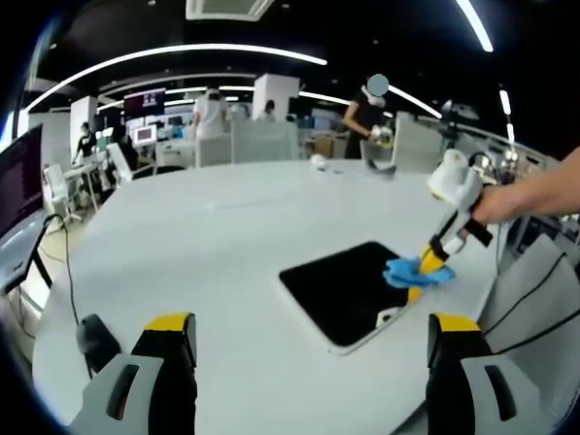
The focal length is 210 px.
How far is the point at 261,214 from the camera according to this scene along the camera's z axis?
521mm

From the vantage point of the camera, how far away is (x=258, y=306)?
0.841ft

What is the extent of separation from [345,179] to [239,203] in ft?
1.728

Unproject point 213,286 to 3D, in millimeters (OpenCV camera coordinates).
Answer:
(-116, 102, 283)

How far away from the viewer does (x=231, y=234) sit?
1.388ft

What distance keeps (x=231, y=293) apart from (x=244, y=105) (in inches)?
239.44

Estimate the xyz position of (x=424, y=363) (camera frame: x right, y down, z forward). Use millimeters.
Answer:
(155, 173, 159)

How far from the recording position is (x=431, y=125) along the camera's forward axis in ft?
14.204

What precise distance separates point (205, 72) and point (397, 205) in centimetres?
552.7

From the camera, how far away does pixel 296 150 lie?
4.322 feet

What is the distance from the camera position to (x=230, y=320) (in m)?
0.230

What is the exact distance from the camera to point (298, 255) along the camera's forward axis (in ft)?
1.198

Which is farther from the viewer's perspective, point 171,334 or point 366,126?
point 366,126

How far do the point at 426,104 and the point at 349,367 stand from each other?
6.012 m

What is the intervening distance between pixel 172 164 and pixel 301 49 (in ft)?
11.253

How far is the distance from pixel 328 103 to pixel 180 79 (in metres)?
4.181

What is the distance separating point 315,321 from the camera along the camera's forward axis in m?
0.230

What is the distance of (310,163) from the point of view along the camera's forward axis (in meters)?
1.186

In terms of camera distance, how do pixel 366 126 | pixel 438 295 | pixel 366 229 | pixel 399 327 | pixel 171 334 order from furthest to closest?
pixel 366 126
pixel 366 229
pixel 438 295
pixel 399 327
pixel 171 334

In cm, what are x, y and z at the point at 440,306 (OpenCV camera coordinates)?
(23.4, 13.9, 23.9)

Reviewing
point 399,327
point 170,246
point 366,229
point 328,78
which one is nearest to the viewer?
point 399,327

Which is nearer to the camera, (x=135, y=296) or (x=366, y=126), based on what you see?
(x=135, y=296)

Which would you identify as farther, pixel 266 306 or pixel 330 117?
pixel 330 117
